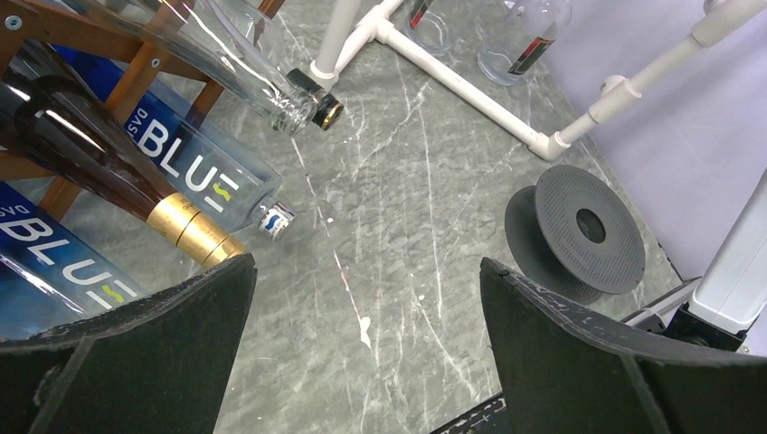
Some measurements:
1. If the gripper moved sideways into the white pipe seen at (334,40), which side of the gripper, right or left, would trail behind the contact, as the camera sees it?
right
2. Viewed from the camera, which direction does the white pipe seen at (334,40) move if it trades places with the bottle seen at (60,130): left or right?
left
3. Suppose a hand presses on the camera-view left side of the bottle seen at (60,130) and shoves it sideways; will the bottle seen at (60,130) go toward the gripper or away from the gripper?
toward the gripper
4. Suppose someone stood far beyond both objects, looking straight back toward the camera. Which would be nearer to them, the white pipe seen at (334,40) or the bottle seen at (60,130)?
the white pipe
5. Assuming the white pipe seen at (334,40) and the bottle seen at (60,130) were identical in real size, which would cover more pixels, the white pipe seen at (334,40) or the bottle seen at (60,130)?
the bottle
